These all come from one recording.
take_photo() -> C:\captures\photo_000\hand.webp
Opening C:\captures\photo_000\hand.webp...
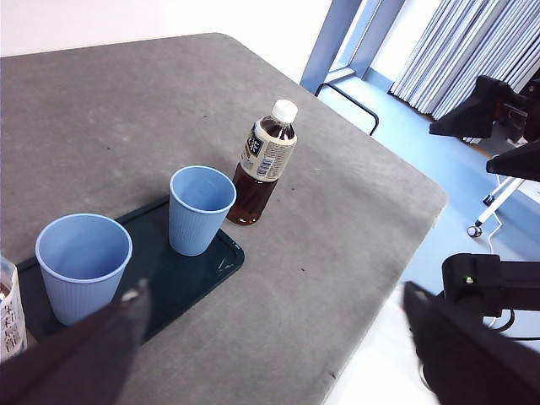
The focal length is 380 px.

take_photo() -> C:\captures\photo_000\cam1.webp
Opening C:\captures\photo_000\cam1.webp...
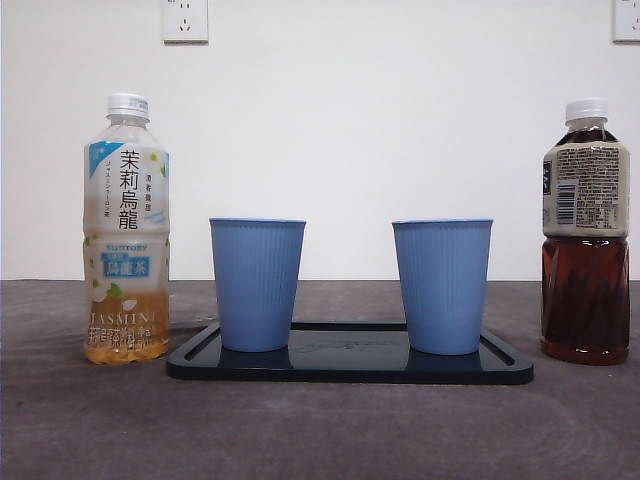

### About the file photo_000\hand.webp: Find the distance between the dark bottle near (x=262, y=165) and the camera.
around 0.546 metres

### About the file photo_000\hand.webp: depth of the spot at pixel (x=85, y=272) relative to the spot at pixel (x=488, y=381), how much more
around 0.353 metres

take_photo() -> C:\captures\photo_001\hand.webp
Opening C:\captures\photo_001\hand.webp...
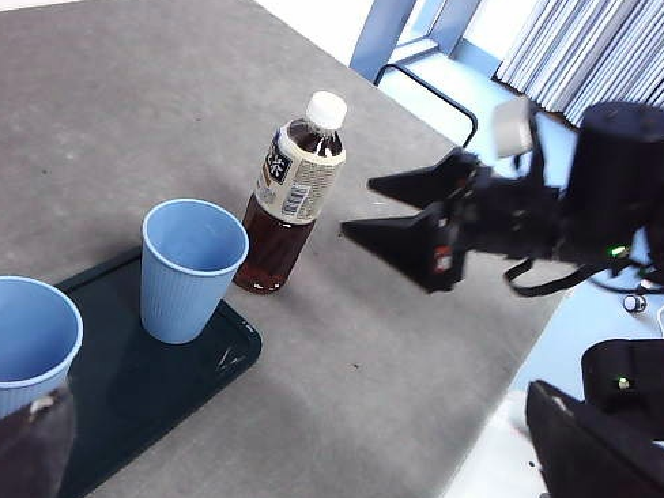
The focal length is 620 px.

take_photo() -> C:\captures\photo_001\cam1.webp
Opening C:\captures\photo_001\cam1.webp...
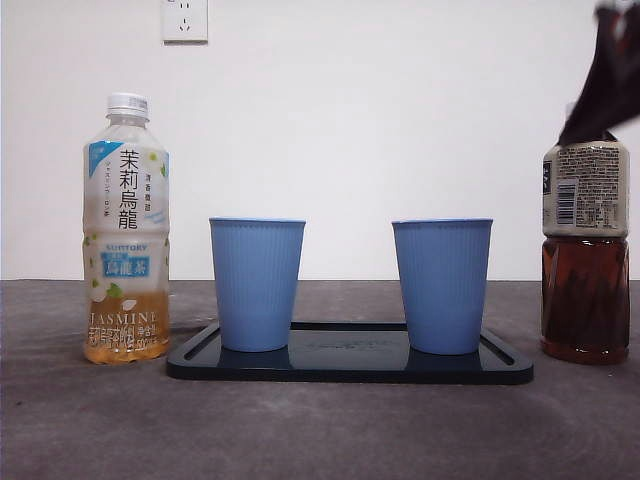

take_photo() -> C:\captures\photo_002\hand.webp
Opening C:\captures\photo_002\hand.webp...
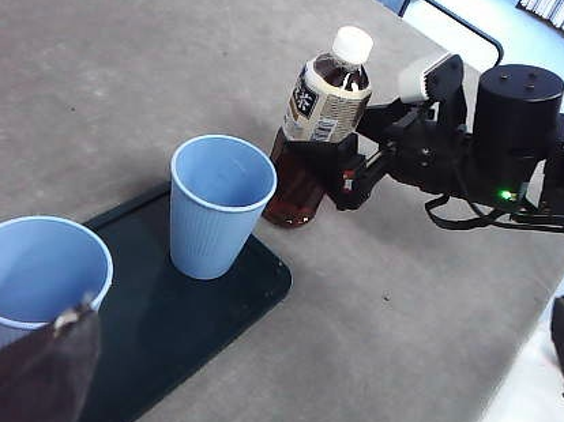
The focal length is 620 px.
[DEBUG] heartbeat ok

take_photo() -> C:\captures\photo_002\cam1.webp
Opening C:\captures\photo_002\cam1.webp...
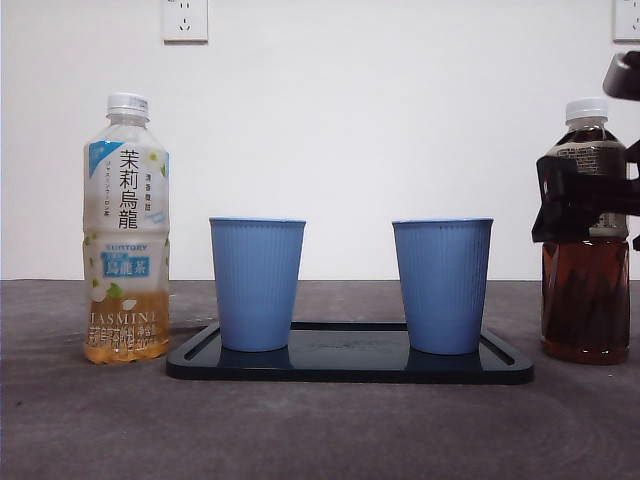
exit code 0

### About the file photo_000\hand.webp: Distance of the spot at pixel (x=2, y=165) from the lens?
around 0.541 metres

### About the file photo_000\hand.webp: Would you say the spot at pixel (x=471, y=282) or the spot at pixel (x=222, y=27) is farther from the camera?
the spot at pixel (x=222, y=27)

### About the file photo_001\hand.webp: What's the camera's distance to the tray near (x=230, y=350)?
around 0.558 metres

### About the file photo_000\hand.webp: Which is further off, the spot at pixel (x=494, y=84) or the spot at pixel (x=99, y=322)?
the spot at pixel (x=494, y=84)

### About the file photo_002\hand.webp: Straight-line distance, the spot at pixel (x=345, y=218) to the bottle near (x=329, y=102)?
around 0.183 metres

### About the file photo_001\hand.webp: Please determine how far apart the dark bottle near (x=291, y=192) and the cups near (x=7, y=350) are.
around 0.255 metres

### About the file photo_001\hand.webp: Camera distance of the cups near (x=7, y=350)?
around 0.417 metres

